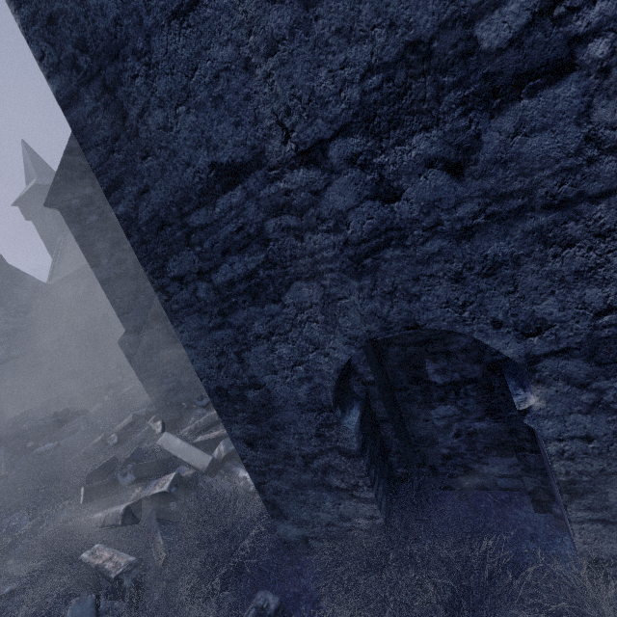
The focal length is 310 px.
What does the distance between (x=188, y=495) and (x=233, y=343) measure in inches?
116

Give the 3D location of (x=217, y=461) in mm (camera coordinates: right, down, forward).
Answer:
(-1272, 2134, 4309)

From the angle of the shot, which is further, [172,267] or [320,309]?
[172,267]

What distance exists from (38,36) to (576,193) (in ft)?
10.7

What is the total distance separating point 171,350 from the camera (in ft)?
18.9

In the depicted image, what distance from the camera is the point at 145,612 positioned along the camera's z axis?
2492 mm

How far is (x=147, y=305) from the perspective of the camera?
562 cm

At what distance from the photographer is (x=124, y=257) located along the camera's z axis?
5.43 metres

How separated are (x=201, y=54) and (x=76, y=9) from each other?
930 mm

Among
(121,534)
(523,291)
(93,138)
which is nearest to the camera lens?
(523,291)

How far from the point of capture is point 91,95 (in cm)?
203

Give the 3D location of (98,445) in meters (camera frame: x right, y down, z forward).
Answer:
(-4.20, 2.75, 6.18)

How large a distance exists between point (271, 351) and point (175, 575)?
2399 millimetres

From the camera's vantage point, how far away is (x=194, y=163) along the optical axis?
6.31ft

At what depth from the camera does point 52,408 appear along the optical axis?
460 inches

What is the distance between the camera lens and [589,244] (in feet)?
4.45

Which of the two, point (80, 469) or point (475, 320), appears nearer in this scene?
point (475, 320)

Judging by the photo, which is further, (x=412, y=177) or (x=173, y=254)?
(x=173, y=254)

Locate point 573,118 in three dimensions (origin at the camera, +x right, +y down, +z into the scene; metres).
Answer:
(1.06, -0.77, 1.24)

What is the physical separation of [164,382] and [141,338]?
3.01 feet

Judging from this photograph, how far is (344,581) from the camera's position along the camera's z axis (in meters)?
2.24

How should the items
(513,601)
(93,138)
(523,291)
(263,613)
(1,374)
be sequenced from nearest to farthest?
1. (523,291)
2. (513,601)
3. (93,138)
4. (263,613)
5. (1,374)

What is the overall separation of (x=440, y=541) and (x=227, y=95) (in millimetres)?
3241
